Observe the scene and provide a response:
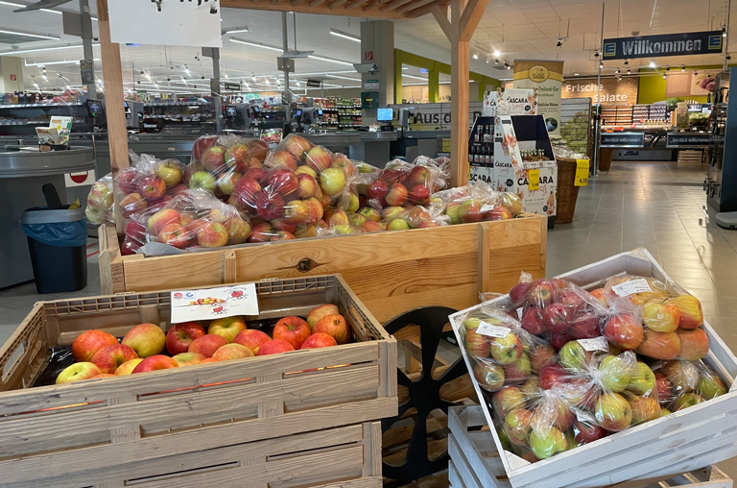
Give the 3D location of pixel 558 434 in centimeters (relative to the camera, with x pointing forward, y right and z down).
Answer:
(118, 42, 42)

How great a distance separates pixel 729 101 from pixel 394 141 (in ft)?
19.0

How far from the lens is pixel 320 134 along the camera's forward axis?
7.50 meters

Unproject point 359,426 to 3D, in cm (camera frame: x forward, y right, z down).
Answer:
(114, -2, 38)

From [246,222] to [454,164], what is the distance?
1.07m

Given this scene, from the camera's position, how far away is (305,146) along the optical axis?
1.99 m

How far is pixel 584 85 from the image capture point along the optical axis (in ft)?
79.2

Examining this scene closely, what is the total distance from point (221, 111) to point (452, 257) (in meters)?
8.68

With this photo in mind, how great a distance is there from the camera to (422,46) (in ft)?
55.2

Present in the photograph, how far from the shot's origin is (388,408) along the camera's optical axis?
45.6 inches

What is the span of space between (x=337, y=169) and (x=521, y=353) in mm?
897

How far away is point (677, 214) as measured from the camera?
7.22m

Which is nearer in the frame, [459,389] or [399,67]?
[459,389]

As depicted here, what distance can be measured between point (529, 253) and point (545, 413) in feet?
2.91

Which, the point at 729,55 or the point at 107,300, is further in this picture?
the point at 729,55

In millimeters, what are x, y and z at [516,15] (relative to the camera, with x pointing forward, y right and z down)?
(12648, 3470, -5335)

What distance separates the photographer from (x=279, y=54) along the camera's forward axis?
56.6 ft

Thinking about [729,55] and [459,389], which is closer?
[459,389]

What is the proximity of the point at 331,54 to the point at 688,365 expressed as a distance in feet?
59.0

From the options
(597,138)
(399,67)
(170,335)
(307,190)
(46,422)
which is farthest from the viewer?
(399,67)

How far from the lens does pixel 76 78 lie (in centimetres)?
2247

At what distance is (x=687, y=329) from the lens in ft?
4.43

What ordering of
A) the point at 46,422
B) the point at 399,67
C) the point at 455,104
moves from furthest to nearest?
the point at 399,67
the point at 455,104
the point at 46,422
